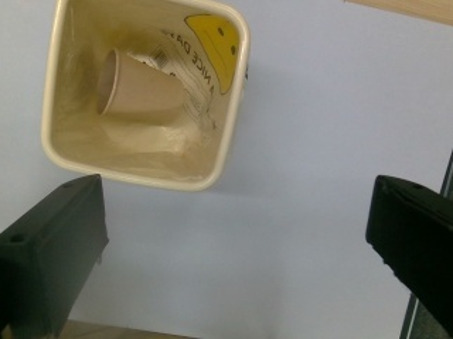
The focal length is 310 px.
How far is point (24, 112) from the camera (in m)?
0.389
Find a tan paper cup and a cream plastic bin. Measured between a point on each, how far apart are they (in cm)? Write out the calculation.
Tan paper cup: pixel (140, 92), depth ≈ 35.2 cm
Cream plastic bin: pixel (186, 37), depth ≈ 33.7 cm
Gap in the image plane ≈ 7.8 cm
Depth gap = 35.2 − 33.7 = 1.5 cm
Straight-line distance = √(gap in the image plane² + depth gap²) = √(7.8² + 1.5²) = 7.9 cm
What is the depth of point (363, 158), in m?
0.422
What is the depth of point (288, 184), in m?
0.421
